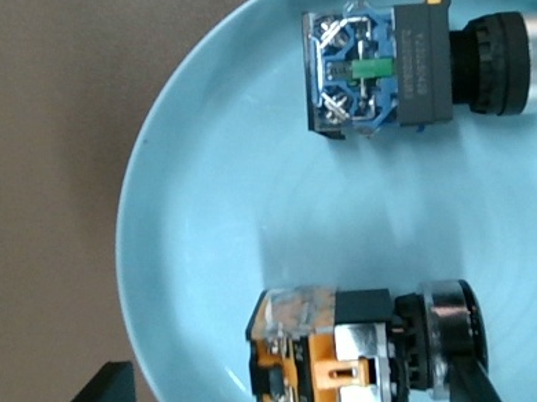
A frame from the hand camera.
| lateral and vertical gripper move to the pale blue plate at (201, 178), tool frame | 1.2 inches to the left, 2.3 inches up |
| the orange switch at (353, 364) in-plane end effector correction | 0.7 inches to the right, 0.4 inches up |
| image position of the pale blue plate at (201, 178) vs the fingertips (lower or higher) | higher |
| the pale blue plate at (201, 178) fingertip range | 2.7 inches |
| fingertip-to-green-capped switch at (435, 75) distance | 3.9 inches |
